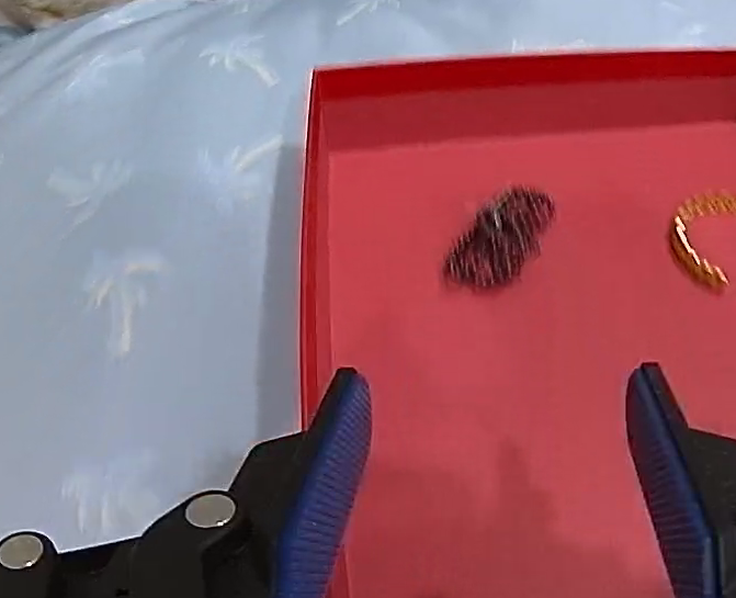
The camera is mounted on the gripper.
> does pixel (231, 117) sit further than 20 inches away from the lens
no
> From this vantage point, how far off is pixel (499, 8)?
I'd say 0.357 metres.
